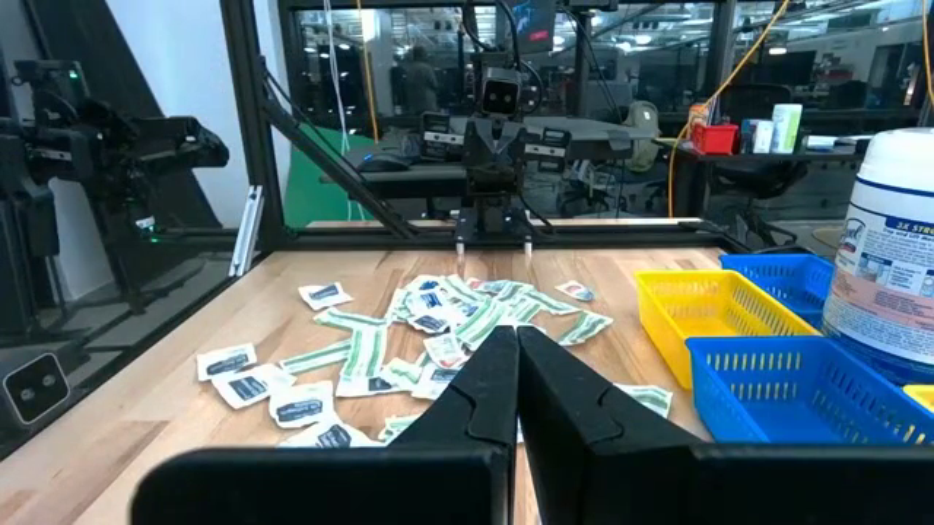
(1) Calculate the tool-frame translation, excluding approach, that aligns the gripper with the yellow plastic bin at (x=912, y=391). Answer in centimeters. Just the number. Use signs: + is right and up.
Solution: [+27.2, -13.0]
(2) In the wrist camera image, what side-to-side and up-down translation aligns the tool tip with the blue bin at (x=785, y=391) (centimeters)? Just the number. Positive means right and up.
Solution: [+23.6, -17.2]
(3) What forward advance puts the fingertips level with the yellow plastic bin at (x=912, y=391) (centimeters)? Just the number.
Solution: 16.0
